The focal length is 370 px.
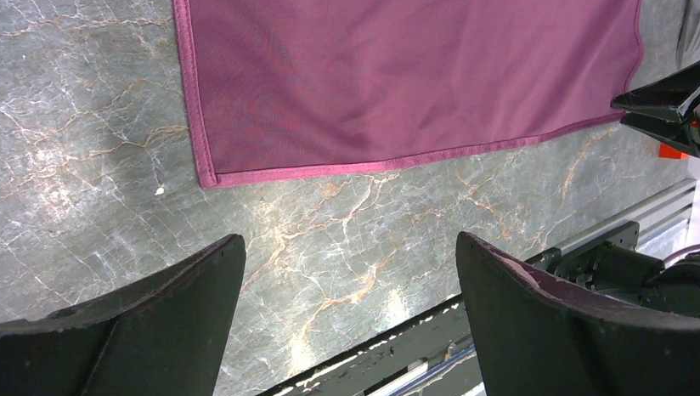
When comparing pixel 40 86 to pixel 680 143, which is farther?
pixel 680 143

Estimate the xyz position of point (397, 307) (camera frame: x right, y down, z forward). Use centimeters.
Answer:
(4.0, 9.4, 31.5)

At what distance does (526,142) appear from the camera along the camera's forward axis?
0.349 m

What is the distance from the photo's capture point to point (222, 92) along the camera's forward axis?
0.207 m

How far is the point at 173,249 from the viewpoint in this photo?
213 millimetres

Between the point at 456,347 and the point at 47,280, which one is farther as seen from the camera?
the point at 456,347

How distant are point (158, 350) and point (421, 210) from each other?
0.245 metres

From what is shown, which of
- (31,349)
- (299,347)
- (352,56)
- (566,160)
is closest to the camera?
(31,349)

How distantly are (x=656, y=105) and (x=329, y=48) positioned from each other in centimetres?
35.2

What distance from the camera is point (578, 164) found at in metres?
0.411

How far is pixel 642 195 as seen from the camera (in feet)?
1.683

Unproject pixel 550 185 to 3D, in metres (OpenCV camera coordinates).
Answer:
(0.216, -0.013, 0.391)

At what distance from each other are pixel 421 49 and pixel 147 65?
18.1 centimetres

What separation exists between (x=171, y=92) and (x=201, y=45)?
30 mm

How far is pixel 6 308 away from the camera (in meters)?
0.180

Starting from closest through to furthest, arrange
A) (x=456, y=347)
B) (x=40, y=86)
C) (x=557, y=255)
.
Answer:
1. (x=40, y=86)
2. (x=456, y=347)
3. (x=557, y=255)

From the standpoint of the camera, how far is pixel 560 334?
0.243ft

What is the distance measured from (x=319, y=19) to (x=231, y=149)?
0.317 feet

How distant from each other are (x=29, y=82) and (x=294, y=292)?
186 mm

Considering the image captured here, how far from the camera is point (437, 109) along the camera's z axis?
28.7 centimetres

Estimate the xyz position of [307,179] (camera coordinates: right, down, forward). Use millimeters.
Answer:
(-29, -12, 246)

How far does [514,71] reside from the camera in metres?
0.323

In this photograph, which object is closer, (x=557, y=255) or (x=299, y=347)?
(x=299, y=347)
